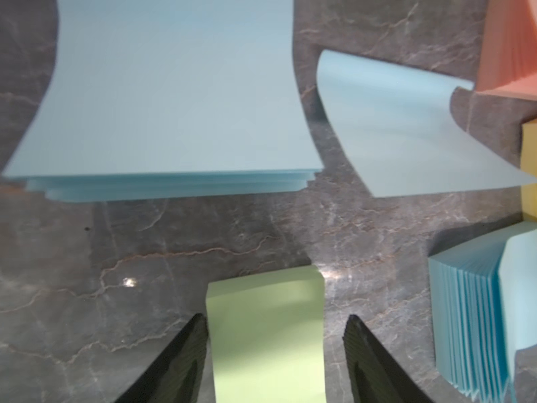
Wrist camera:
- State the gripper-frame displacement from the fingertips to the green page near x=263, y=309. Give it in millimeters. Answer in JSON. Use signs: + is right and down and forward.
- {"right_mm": -3, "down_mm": -8, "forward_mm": 1}
